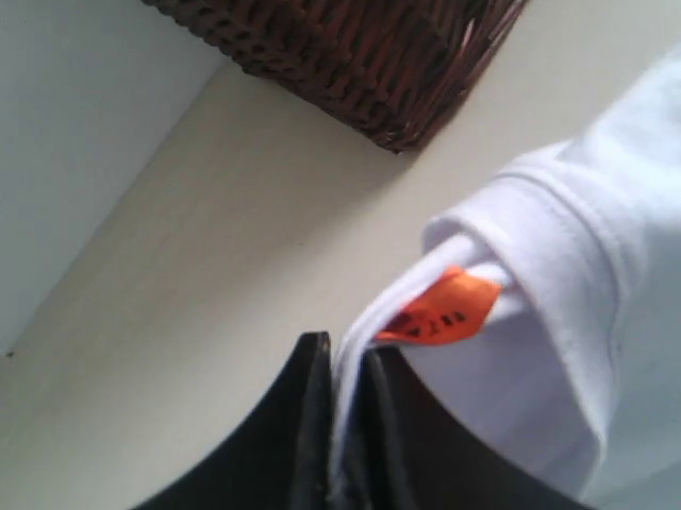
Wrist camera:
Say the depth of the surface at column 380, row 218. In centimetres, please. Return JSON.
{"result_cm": 36.8}
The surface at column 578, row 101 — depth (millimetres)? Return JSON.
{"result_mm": 319}
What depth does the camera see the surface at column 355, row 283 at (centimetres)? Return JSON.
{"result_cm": 36.1}
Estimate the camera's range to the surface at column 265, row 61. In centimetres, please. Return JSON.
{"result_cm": 33.9}
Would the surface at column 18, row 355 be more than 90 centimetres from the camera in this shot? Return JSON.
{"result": false}
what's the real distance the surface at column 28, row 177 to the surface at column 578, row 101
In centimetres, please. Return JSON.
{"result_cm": 45.9}
